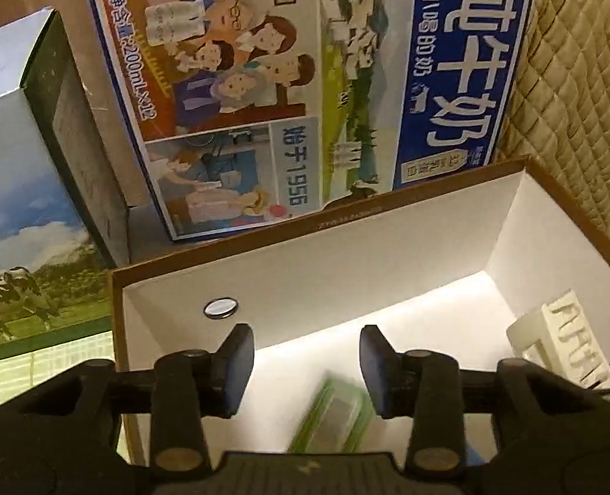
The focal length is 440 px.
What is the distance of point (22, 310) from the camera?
0.253 metres

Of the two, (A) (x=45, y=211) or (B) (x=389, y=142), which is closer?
(A) (x=45, y=211)

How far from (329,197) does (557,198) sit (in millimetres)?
176

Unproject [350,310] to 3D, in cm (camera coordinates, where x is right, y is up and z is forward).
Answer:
(3.0, -4.2, 28.9)

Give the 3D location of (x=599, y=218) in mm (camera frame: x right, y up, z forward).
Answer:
(483, 42, 605)

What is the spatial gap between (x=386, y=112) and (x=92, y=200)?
0.203m

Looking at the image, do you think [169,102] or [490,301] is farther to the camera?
[490,301]

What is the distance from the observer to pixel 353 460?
0.204 ft

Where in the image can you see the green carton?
[332,413]

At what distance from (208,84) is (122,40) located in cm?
6.0

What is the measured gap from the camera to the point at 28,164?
0.184 meters

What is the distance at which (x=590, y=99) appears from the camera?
438 millimetres

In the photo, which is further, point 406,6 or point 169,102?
point 169,102

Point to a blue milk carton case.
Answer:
[315, 78]

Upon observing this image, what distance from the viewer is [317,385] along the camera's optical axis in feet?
0.899

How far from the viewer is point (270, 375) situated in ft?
0.915

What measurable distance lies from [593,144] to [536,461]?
0.584m

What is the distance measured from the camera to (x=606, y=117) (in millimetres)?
464

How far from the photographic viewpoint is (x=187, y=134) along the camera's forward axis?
27.4 centimetres
